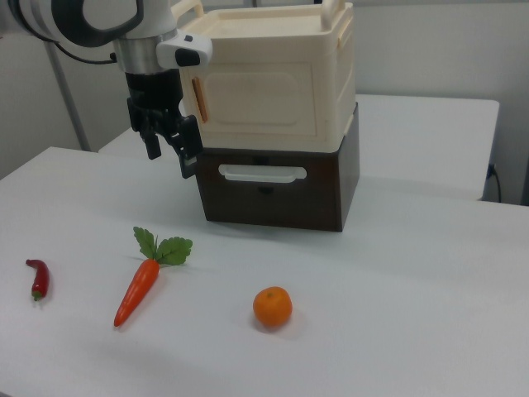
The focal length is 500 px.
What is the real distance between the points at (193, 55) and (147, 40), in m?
0.063
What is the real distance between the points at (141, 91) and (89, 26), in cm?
14.0
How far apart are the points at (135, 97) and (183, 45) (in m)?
0.106
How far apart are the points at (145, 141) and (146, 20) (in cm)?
21.8
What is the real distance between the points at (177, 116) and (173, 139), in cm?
3.6
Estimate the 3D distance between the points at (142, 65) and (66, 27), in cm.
12.1
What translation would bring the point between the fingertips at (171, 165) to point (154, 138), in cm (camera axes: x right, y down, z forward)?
-3.0, -4.5, 1.0
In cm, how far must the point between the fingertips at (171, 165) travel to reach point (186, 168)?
5.7
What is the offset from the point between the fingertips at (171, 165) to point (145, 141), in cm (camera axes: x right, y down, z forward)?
-4.1, -4.0, 0.0
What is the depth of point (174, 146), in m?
0.743
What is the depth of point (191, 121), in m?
0.712
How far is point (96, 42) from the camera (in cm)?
59.3
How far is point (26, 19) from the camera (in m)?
0.602
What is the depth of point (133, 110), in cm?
78.6
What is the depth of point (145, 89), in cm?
69.3
